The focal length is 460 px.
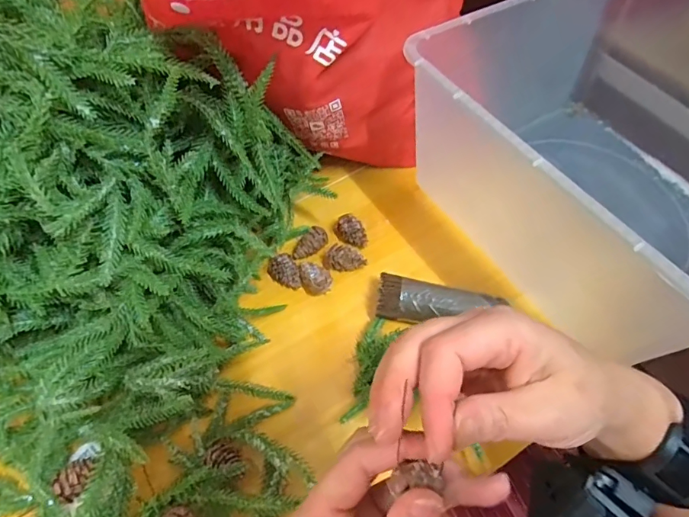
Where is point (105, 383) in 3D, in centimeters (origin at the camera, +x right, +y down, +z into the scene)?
(-16.8, 8.8, 32.4)

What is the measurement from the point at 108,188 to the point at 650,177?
0.512 meters

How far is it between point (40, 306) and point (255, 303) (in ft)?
0.533

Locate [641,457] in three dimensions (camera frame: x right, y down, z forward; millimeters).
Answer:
(147, 98, 229)

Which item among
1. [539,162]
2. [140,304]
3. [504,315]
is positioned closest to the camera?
[504,315]

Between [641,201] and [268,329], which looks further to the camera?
[641,201]

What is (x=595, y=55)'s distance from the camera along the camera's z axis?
50.0cm

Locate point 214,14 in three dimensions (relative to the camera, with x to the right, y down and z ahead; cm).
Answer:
(-8.3, -15.5, 29.4)

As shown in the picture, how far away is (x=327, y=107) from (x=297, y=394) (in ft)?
0.801

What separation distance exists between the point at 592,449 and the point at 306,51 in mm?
317

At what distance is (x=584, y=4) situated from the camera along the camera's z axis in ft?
1.483

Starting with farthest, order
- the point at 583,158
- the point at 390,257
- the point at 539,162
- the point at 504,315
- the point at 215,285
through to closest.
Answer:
the point at 583,158 → the point at 390,257 → the point at 215,285 → the point at 539,162 → the point at 504,315

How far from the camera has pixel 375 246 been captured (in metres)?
0.434

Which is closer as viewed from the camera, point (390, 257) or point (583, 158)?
point (390, 257)

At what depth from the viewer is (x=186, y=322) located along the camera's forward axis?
350 millimetres

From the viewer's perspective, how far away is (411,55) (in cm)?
34.7

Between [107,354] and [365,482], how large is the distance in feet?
0.730

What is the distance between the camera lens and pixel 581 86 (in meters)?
0.523

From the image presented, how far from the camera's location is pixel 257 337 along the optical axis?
0.395m

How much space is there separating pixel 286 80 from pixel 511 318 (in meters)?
0.254

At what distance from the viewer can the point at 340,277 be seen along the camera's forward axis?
0.422 metres

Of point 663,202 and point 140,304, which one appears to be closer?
point 140,304

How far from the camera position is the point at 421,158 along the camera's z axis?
431 mm
